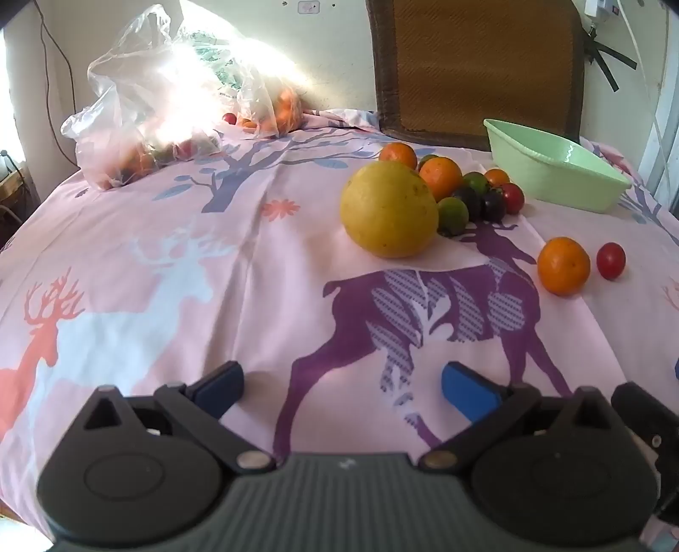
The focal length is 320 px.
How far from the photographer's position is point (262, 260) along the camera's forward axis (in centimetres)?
20.5

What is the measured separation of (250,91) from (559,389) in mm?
444

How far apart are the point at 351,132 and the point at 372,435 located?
1.440 feet

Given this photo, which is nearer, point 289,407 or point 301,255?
point 289,407

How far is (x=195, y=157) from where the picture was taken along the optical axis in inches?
14.09

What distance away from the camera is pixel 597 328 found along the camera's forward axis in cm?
15.9

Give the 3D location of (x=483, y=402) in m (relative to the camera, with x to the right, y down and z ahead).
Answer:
(0.049, 0.039, 0.101)

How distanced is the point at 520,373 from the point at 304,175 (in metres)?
0.26

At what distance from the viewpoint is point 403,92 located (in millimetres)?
436

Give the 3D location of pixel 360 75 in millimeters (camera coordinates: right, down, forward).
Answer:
(22, -356, 432)

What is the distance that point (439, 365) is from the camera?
0.15m

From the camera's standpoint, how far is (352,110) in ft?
1.49

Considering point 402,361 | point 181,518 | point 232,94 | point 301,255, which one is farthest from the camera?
point 232,94

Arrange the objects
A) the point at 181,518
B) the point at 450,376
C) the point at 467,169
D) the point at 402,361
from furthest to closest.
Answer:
the point at 467,169
the point at 402,361
the point at 450,376
the point at 181,518

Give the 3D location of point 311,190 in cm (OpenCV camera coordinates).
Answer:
(-3.2, -9.2, 27.7)

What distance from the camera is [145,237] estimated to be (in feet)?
0.75

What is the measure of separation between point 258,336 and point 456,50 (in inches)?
19.95

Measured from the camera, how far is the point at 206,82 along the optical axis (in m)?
0.37

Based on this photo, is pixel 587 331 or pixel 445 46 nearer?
pixel 587 331

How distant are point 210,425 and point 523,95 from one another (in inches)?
23.61

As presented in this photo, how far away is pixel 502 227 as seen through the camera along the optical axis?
242 mm

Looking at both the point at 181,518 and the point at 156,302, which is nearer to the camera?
the point at 181,518

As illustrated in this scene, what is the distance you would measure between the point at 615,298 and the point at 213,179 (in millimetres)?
397
